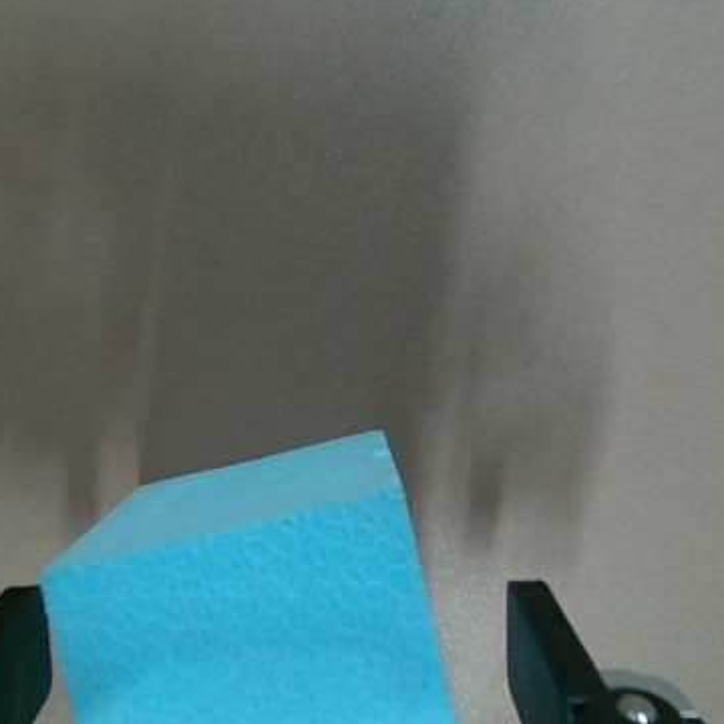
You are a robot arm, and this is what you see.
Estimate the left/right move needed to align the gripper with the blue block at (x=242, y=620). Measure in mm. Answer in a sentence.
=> My estimate is 3mm to the left.
